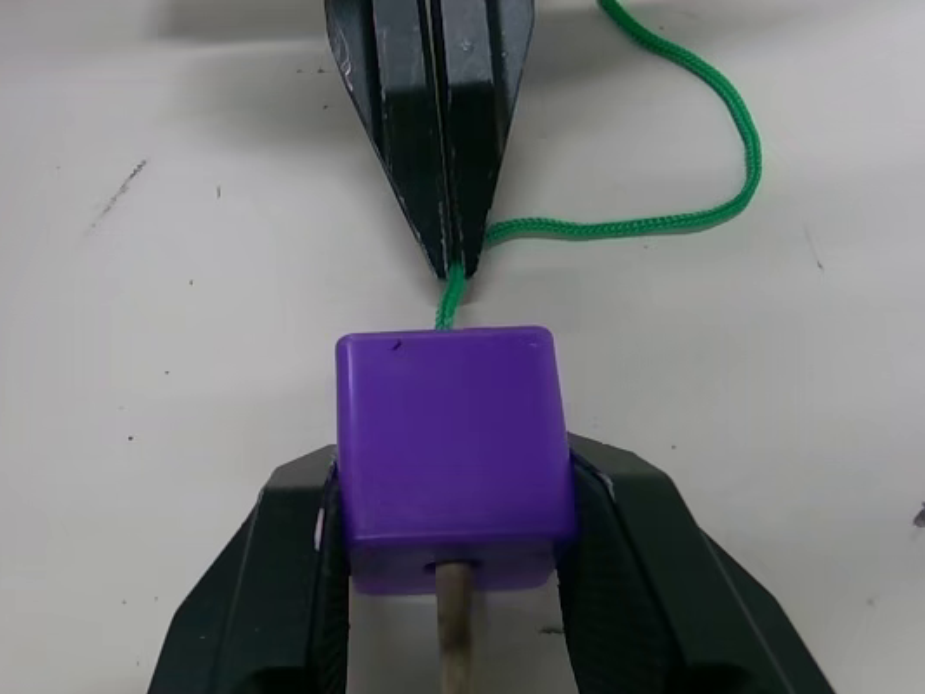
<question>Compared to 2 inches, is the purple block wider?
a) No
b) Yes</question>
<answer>a) No</answer>
